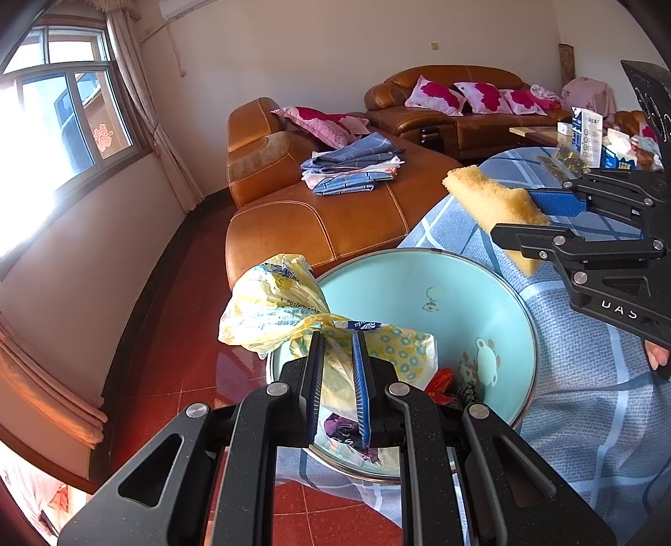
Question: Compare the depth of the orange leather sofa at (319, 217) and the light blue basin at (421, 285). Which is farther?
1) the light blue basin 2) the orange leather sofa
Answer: 2) the orange leather sofa

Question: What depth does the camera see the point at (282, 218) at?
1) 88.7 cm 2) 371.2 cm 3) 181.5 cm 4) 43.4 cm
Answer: 1) 88.7 cm

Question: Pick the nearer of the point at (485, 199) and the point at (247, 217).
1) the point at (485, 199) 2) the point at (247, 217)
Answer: 1) the point at (485, 199)

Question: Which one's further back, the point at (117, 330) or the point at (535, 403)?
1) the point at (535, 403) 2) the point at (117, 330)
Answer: 2) the point at (117, 330)

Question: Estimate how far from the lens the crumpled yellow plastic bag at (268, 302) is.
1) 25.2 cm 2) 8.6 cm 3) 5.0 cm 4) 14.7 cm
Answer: 4) 14.7 cm

